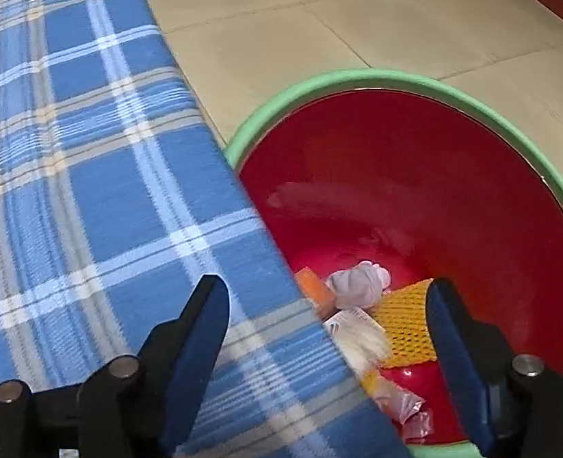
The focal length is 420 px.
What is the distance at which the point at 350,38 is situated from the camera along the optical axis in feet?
3.909

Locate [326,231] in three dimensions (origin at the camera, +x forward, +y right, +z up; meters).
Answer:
(0.393, 0.042, -0.002)

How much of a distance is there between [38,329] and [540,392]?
0.169 metres

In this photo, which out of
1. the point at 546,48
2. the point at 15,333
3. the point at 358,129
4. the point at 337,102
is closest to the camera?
the point at 15,333

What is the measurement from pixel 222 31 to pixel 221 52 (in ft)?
0.338

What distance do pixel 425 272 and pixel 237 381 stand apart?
1.030 feet

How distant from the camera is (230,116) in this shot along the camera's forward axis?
0.970 m

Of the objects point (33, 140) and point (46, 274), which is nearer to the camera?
point (46, 274)

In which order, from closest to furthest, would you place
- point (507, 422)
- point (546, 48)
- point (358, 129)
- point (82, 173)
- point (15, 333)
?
point (507, 422) < point (15, 333) < point (82, 173) < point (358, 129) < point (546, 48)

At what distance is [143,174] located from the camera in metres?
0.189

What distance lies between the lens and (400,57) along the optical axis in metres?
1.174

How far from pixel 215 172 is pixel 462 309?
0.434ft

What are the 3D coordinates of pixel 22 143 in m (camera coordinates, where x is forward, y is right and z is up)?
(0.189, -0.138, 0.040)

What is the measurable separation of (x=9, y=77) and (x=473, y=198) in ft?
1.142

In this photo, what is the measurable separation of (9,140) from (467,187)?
12.54 inches

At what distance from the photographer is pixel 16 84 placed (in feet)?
0.682

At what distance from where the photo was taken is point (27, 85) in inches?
8.18

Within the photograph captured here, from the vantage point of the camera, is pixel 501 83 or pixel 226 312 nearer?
pixel 226 312

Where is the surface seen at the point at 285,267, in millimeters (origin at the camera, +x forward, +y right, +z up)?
(177, 2, -16)

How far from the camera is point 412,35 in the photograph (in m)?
1.253

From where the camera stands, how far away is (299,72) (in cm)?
108.1

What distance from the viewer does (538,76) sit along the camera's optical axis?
125.4 cm

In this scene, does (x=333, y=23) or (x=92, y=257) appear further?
(x=333, y=23)
